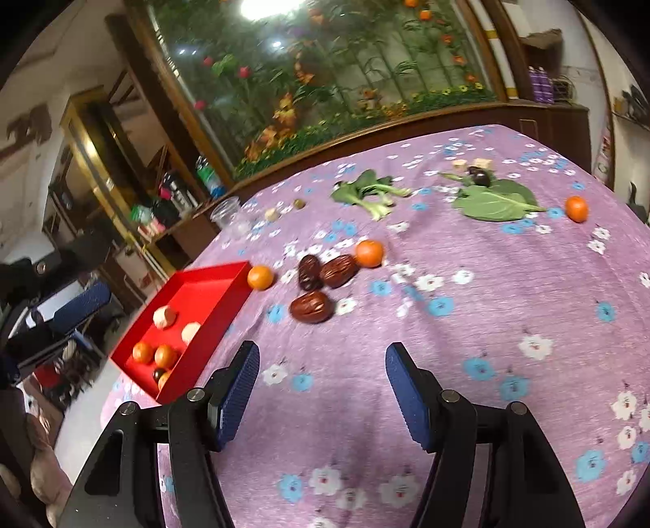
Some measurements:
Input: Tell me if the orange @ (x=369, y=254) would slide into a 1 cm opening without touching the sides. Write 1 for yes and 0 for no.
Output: 0
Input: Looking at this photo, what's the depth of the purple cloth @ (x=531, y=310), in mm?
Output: Its depth is about 147 mm.
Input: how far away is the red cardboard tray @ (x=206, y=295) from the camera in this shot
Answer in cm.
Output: It's 39.6 cm away.
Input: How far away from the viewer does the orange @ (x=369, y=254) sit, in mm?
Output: Roughly 262 mm from the viewpoint.
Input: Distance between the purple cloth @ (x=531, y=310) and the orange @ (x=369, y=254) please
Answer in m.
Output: That's roughly 0.173 m.
